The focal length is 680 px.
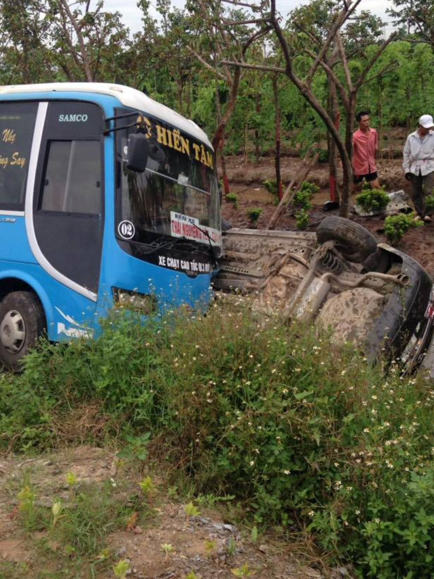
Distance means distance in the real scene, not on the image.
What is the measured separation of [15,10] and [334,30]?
7231 mm

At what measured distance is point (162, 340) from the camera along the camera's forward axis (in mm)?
5108

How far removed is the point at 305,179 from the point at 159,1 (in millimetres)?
4429

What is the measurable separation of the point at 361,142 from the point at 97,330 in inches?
283

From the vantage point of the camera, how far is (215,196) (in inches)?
295

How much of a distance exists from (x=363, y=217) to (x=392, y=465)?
8365 millimetres

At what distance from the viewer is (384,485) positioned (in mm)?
3702

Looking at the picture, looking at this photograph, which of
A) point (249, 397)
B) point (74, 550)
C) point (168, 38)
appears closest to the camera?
point (74, 550)

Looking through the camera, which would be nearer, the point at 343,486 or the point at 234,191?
the point at 343,486

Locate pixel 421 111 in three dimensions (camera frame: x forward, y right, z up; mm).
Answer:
(18420, 5510, 4798)

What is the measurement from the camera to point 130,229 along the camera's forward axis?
6007mm

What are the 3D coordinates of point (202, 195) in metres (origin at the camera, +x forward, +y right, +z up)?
(7.11, -0.16, 0.98)

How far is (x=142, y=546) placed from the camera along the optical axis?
3405 millimetres

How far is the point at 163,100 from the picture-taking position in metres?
18.4

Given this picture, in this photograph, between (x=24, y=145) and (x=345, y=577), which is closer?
(x=345, y=577)

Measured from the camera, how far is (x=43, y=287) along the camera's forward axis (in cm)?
620

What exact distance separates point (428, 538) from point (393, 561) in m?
0.27

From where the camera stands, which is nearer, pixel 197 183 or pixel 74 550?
pixel 74 550

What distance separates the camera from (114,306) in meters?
5.63

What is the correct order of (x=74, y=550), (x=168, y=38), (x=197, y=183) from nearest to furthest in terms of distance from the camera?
(x=74, y=550) < (x=197, y=183) < (x=168, y=38)

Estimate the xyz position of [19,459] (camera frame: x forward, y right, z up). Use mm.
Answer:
(4442, -1301, -1121)

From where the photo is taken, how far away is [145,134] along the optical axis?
6201 mm

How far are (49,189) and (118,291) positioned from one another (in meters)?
1.28
